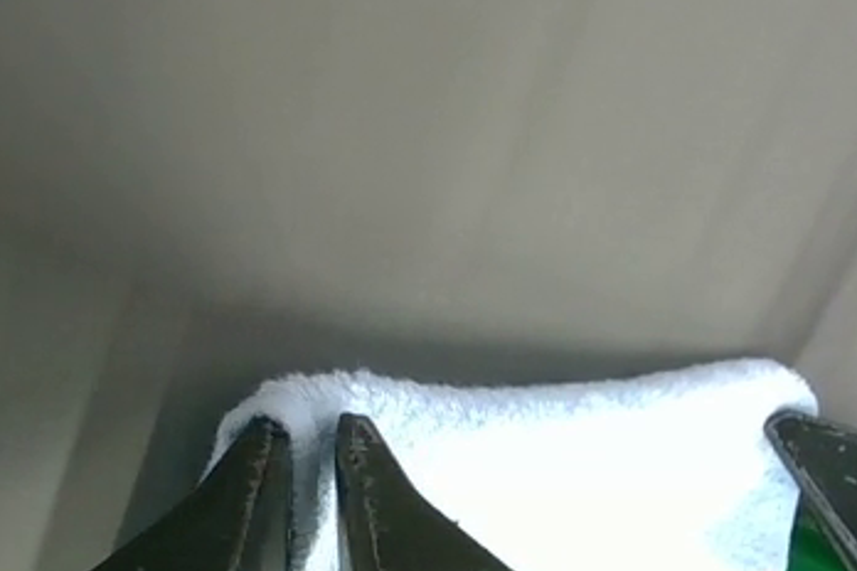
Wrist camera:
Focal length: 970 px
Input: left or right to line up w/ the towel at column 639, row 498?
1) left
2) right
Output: 2
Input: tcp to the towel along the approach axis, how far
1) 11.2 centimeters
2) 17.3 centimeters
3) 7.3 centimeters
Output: 3
